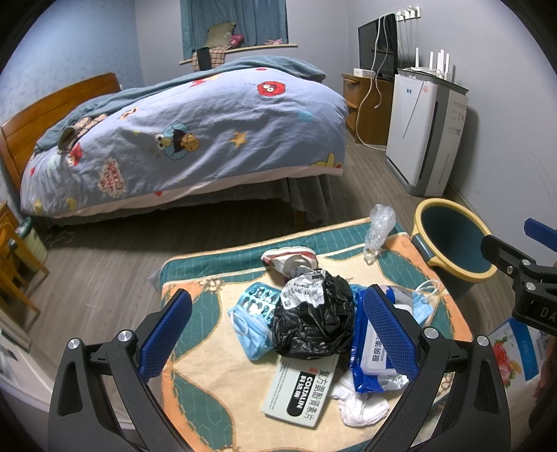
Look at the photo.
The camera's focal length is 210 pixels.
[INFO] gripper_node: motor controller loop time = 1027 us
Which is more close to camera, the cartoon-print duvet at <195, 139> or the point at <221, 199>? The cartoon-print duvet at <195, 139>
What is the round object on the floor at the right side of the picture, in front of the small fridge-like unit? It is a round basin with a yellow rim and a dark inside.
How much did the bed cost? Can't tell from the photo
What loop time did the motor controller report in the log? The log reports a loop time of 1027 us.
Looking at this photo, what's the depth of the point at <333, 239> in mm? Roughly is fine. About 422 millimeters
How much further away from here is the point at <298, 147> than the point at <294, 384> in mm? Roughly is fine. About 276 millimeters
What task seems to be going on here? Sorting or picking up items on the floor
